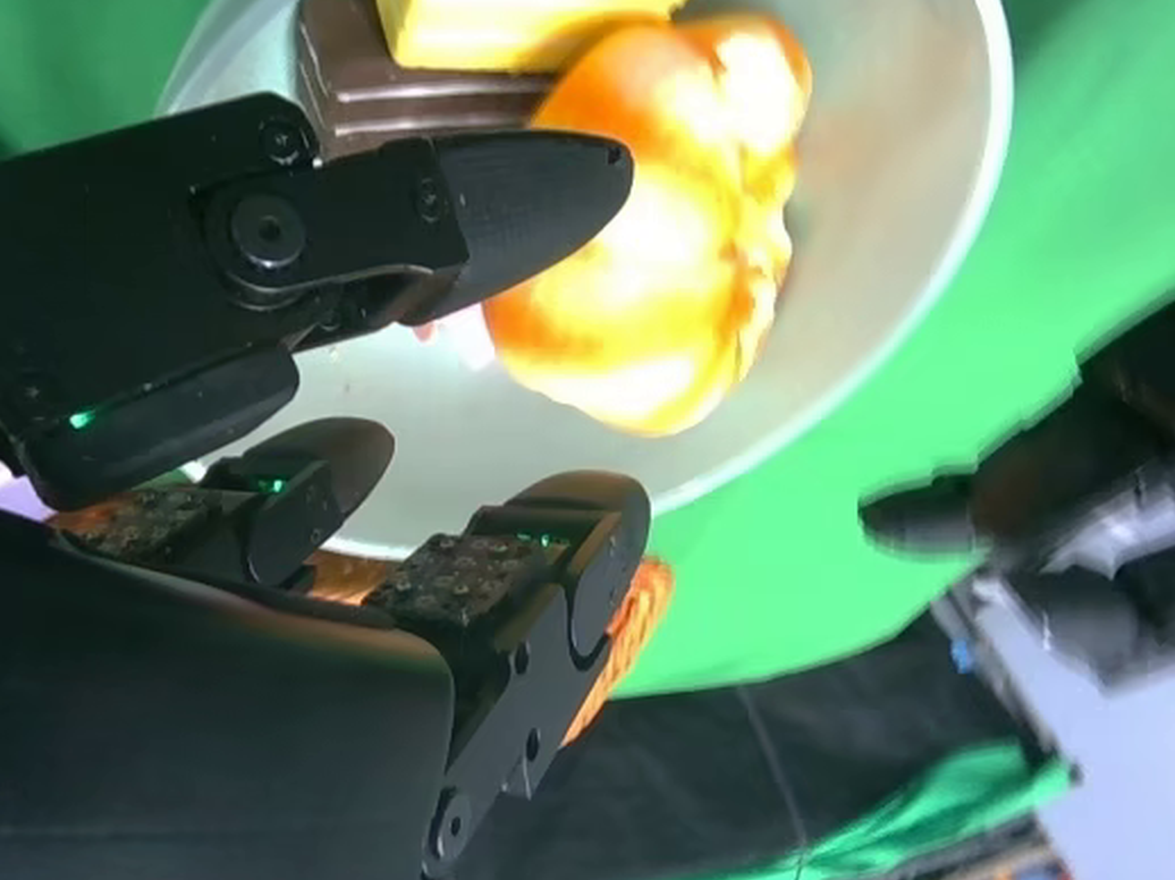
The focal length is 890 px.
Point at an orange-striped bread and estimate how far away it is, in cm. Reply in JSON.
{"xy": [663, 252], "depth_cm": 20.3}
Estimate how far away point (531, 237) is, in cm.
10.3
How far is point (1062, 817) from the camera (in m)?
2.372
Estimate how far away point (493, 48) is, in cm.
20.8
